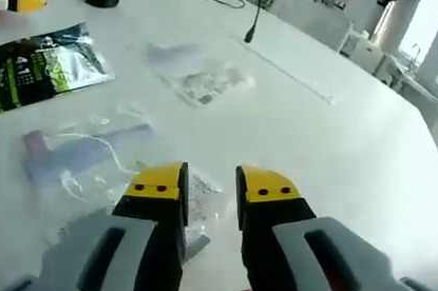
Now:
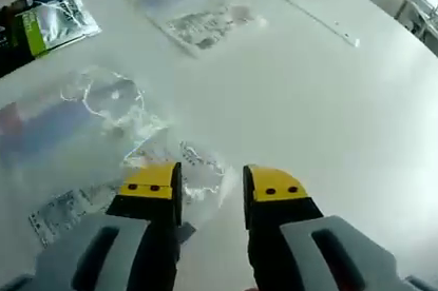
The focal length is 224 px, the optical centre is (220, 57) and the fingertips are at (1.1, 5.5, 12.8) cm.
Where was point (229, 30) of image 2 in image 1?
[224, 89]
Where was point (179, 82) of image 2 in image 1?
[186, 130]
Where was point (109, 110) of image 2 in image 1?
[127, 150]
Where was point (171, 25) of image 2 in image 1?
[177, 82]
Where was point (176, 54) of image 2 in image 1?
[182, 106]
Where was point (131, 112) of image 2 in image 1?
[147, 153]
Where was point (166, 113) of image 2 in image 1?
[175, 155]
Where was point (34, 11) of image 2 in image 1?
[54, 50]
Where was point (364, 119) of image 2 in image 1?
[341, 165]
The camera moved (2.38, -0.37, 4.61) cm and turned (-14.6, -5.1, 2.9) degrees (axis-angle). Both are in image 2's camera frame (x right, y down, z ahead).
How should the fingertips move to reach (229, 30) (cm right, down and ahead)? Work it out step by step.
In image 1: (224, 89)
Lens distortion: small
Without the rotation = (224, 89) rotated by (14.6, 5.1, -2.9) degrees = (244, 31)
Disparity in x = 244 - 229 = 15 px
Pixels from centre = 244 - 220 = 24 px
Depth = (focal length * move right - pixels from centre * move ahead) / disparity = (224 * 2.38 - 24 * 4.61) / 15 = (533.12 - 110.64) / 15 = 422.48 / 15 = 28.2 cm
Right of the camera = (x - centre x) * depth / focal length = (229 - 220) * 28.2 / 224 = 1.1 cm
Down from the camera = (y - centre y) * depth / focal length = (30 - 57) * 28.2 / 224 = -3.4 cm
From the fingertips = (right, down, depth) - fingertips = (1.1, -3.4, 28.2) - (1.1, 5.5, 12.8) = (0.0, -8.9, 15.4) cm
Is that point where the fingertips would close? no
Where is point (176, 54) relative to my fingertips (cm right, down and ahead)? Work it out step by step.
In image 1: (182, 106)
Lens distortion: small
Without the rotation = (182, 106) rotated by (14.6, 5.1, -2.9) degrees = (204, 49)
Disparity in x = 204 - 176 = 28 px
Pixels from centre = 204 - 220 = -16 px
Depth = (focal length * move right - pixels from centre * move ahead) / disparity = (224 * 2.38 - (-16) * 4.61) / 28 = (533.12 - (-73.76)) / 28 = 606.88 / 28 = 21.7 cm
Right of the camera = (x - centre x) * depth / focal length = (176 - 220) * 21.7 / 224 = -4.3 cm
Down from the camera = (y - centre y) * depth / focal length = (54 - 57) * 21.7 / 224 = -0.3 cm
From the fingertips = (right, down, depth) - fingertips = (-4.3, -0.3, 21.7) - (1.1, 5.5, 12.8) = (-5.4, -5.8, 8.9) cm
Is that point where the fingertips would close? no
